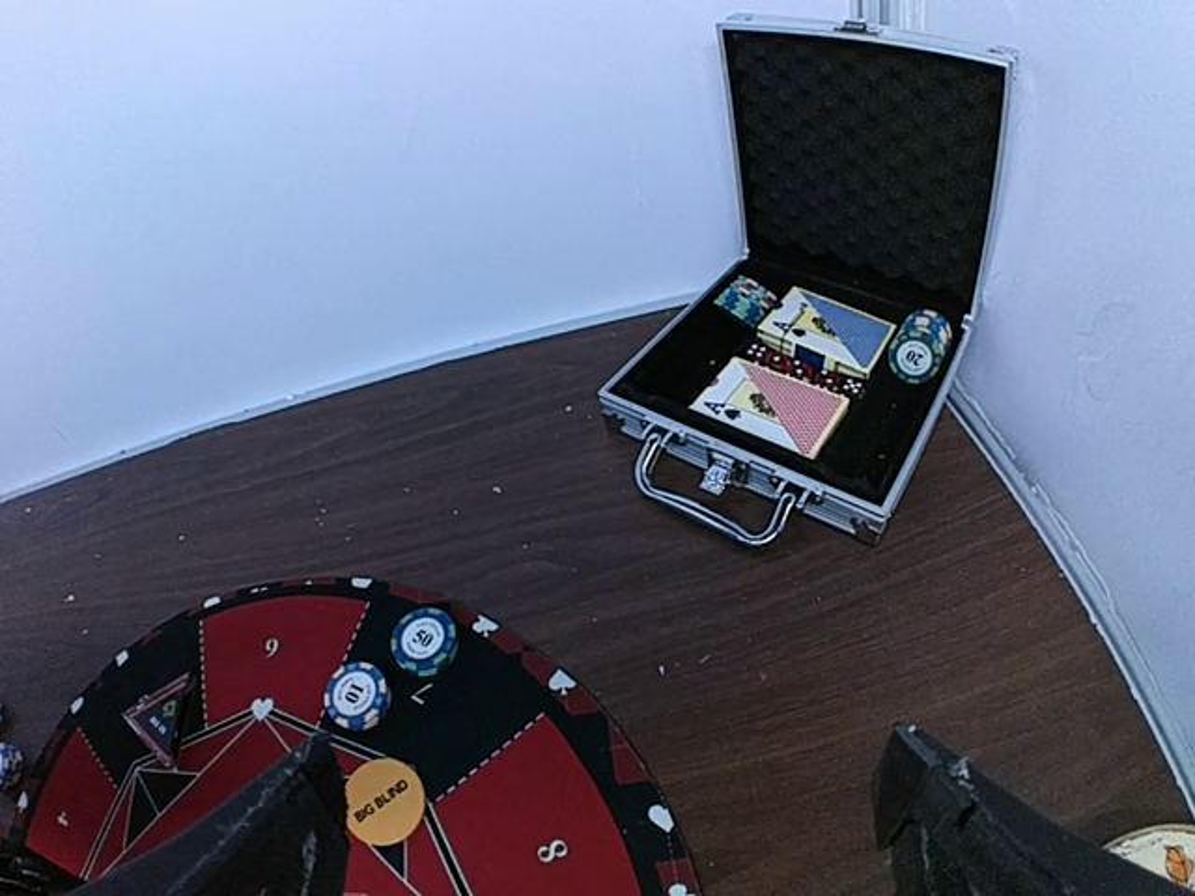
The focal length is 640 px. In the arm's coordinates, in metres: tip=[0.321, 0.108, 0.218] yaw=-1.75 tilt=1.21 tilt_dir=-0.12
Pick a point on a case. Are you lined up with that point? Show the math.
Case: pixel (865, 126)
Going straight down, the gripper lands at: (693, 885)
Offset right in the picture ≈ 0.178 m
Offset up in the picture ≈ 0.394 m
Picture right, in the arm's axes = (cos(yaw), sin(yaw)) = (cos(-1.75), sin(-1.75)) = (-0.178, -0.984)
Picture up, in the arm's axes = (-sin(yaw), cos(yaw)) = (0.984, -0.178)
Move = offset right * picture right + offset up * picture up = 0.178 * (-0.178, -0.984) + 0.394 * (0.984, -0.178) = (0.356, -0.245) m
Goal = tip + move = (0.321, 0.108) + (0.356, -0.245) = (0.677, -0.137) m
Length of the move = sqrt(0.356^2 + (-0.245)^2) = 0.432 m
Lined up (within 0.02 m)? 0.432 >= 0.02, so no
